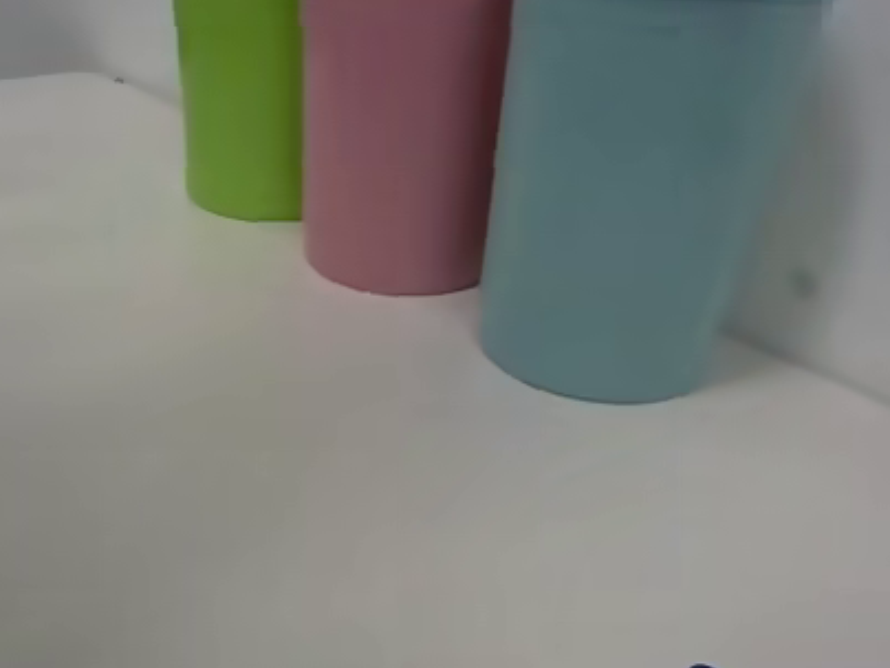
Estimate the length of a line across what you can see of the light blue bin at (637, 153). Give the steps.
True size ≈ 14.5 cm
Opposite edges: (497, 162), (766, 191)
Size in pixels = sqrt((766 - 497)^2 + (191 - 162)^2) = 271 px
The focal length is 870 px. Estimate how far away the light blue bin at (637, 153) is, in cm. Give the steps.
Distance = focal length * true size / size in pixels = 870 * 14.5 / 271 = 46.5 cm
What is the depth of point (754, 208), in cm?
46.4
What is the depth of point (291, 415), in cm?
48.8
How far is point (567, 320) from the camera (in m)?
0.496
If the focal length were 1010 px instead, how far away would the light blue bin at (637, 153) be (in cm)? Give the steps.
Distance = focal length * true size / size in pixels = 1010 * 14.5 / 271 = 54.0 cm
